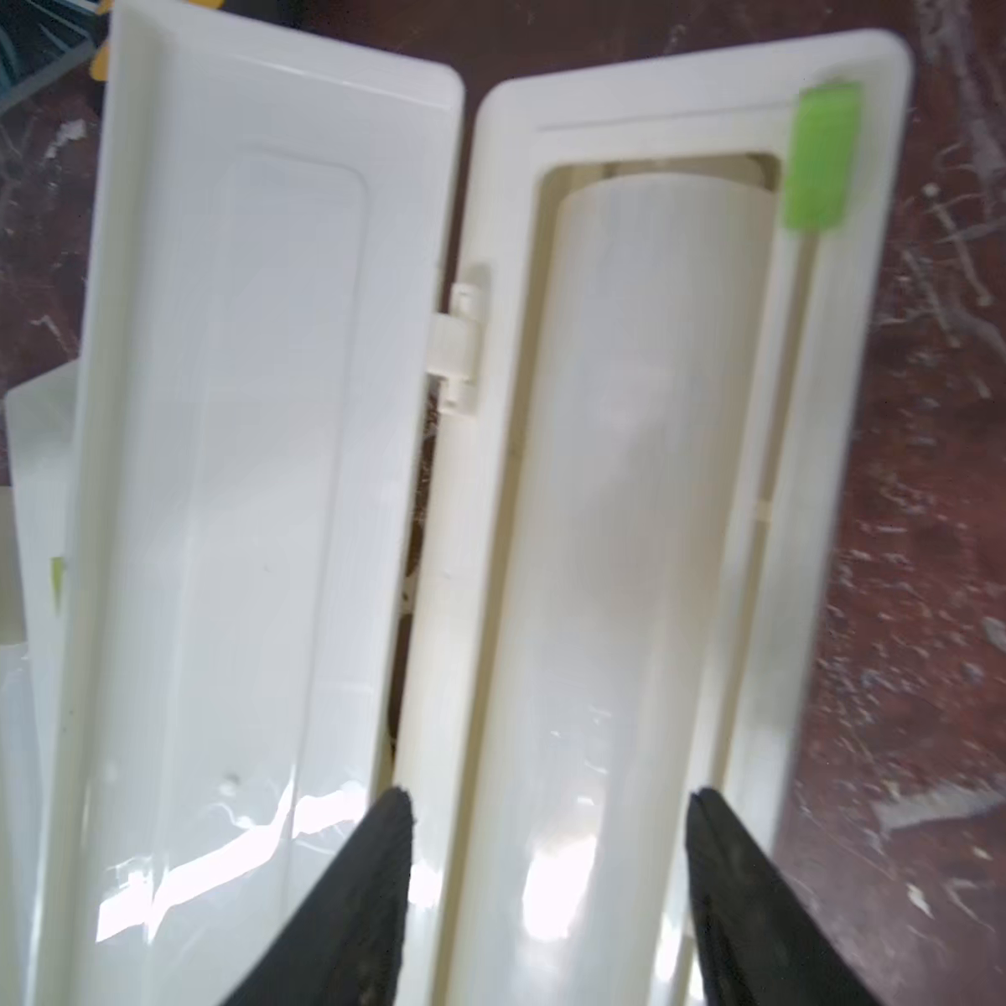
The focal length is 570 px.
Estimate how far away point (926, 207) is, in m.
0.16
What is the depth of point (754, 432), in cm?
11.7
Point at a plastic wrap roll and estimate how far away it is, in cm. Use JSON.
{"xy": [661, 246], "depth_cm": 12.4}
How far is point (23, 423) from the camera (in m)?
0.20
